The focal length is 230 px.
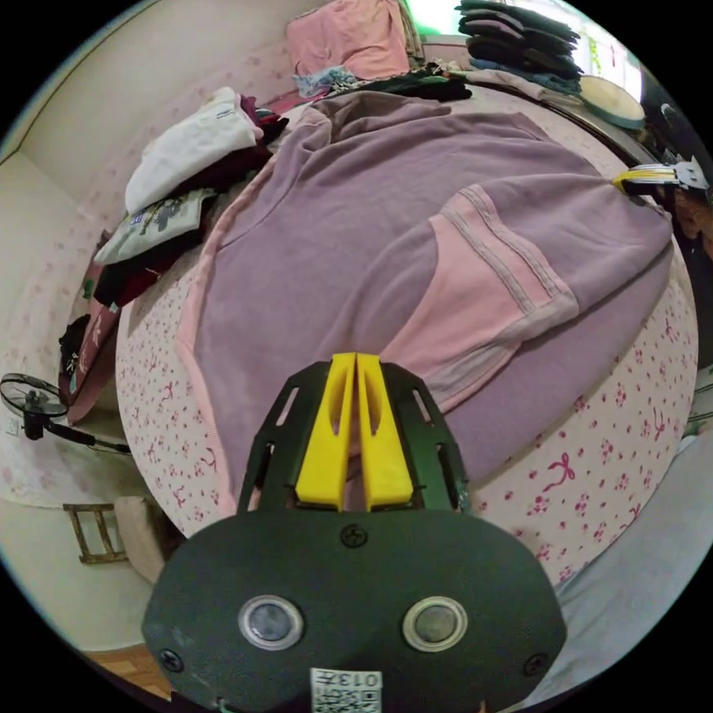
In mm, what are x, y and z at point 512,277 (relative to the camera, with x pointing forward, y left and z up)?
(130, -107, 54)

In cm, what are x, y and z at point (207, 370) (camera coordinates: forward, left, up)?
(22.2, 16.5, -1.6)

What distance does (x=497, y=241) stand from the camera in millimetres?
139

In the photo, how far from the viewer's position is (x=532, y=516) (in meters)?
0.11

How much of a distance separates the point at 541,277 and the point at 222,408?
0.30m

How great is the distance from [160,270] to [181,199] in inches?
5.49

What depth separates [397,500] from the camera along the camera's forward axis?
0.198 feet

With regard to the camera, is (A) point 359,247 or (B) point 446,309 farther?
(A) point 359,247

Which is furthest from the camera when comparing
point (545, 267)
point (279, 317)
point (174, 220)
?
point (174, 220)

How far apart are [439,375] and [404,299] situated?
56 millimetres

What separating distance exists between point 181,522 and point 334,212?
16.88 inches

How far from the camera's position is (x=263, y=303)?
22.5 cm

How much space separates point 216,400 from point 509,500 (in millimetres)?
278

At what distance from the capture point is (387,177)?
0.790 ft

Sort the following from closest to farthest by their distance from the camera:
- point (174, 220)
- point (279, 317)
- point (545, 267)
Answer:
point (545, 267) < point (279, 317) < point (174, 220)

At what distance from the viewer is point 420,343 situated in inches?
5.70

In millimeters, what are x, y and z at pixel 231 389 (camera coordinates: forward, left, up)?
(205, 123, -32)

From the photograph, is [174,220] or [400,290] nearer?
[400,290]

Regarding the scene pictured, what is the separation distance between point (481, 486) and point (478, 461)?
29mm

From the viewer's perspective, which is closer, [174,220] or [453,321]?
[453,321]

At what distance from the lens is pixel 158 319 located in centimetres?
30.0

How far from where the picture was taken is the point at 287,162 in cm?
26.3

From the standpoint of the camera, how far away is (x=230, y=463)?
0.618 feet
